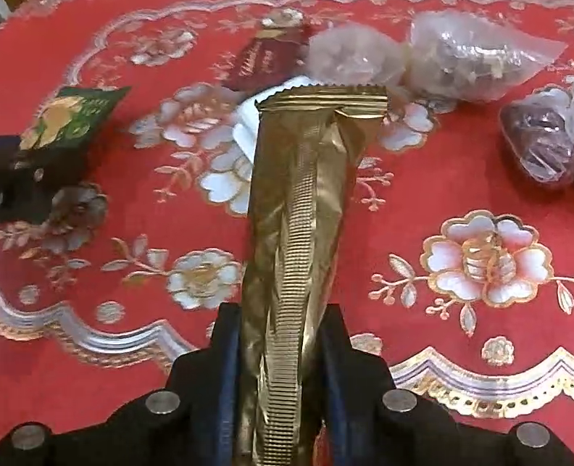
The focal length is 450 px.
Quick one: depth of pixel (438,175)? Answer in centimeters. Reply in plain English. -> The camera is separated from pixel (438,175) by 18.7 cm.
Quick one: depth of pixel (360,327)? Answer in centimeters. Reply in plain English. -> The camera is separated from pixel (360,327) by 15.7 cm.
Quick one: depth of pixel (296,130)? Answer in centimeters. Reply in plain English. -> The camera is separated from pixel (296,130) by 14.1 cm.
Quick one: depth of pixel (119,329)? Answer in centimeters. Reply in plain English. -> The camera is separated from pixel (119,329) by 17.3 cm.
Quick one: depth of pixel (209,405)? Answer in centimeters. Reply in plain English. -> The camera is separated from pixel (209,405) by 8.2 cm.
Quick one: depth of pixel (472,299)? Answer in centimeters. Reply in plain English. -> The camera is separated from pixel (472,299) by 15.4 cm.
